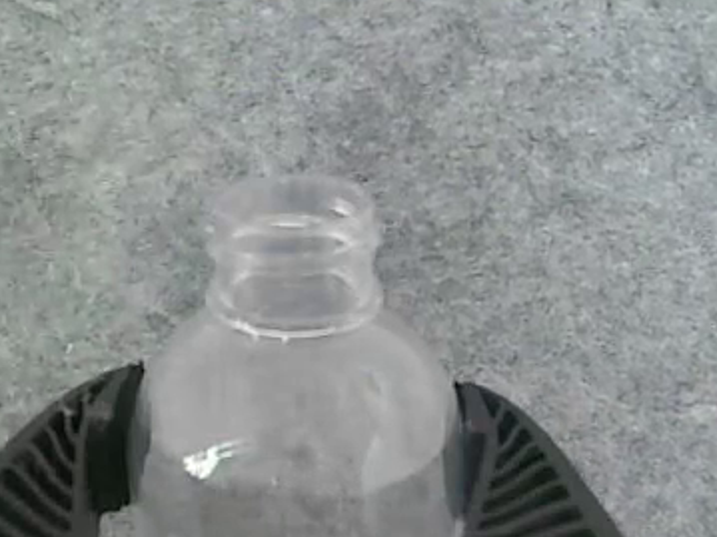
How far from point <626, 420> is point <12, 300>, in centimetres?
Roughly 18.3 centimetres.
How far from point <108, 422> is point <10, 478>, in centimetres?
Roughly 1.7 centimetres.
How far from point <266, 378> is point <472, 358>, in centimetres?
Roughly 15.3 centimetres.
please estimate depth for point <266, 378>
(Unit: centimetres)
Roughly 12.3 centimetres.
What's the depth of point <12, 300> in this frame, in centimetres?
Roughly 26.4 centimetres.
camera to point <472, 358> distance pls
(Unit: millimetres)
Roughly 268 millimetres.
